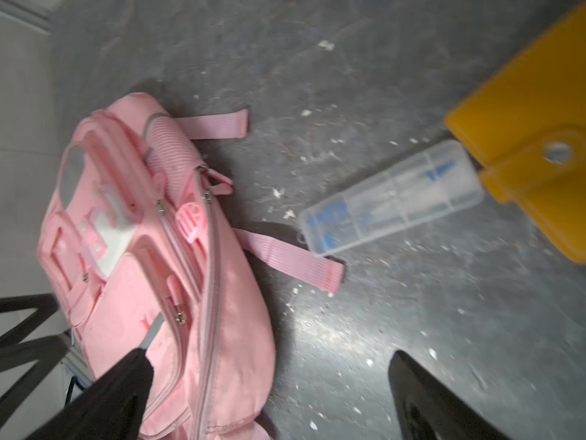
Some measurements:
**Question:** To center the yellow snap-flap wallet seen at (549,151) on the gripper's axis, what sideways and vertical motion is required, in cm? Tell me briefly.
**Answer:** You'd move 15.5 centimetres right and 5.8 centimetres up.

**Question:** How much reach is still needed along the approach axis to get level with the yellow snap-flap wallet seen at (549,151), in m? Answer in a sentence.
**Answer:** The fingertips would draw even with the yellow snap-flap wallet seen at (549,151) after a forward move of 0.073 metres.

